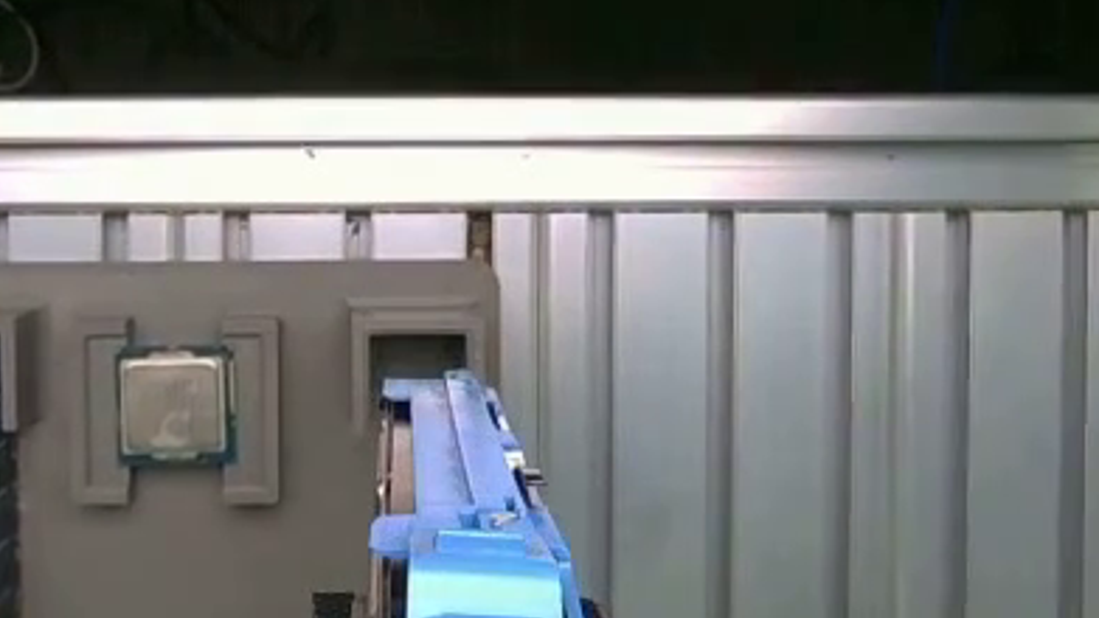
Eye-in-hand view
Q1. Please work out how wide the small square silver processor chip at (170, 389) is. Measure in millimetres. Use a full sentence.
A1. The breadth of the small square silver processor chip at (170, 389) is about 34 millimetres.

